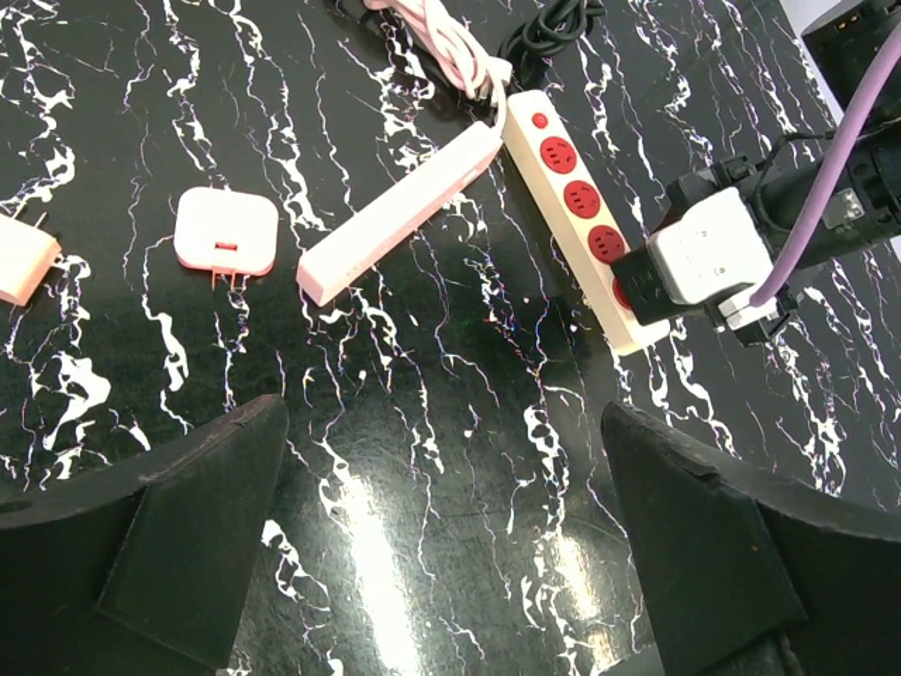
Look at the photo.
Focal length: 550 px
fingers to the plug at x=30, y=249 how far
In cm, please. Estimated at 31.1 centimetres.
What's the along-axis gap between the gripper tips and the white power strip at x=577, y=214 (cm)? 30.8 centimetres in the pointing direction.
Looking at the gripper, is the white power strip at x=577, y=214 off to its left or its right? That's right.
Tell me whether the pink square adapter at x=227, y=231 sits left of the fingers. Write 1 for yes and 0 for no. 1
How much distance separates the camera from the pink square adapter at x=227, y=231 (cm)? It's 37.3 centimetres away.
